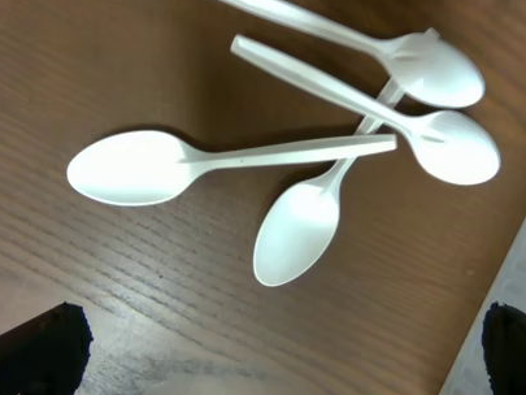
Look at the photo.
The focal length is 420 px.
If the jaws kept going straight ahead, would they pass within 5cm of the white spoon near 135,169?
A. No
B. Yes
A
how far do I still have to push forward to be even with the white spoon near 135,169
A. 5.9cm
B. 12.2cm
B
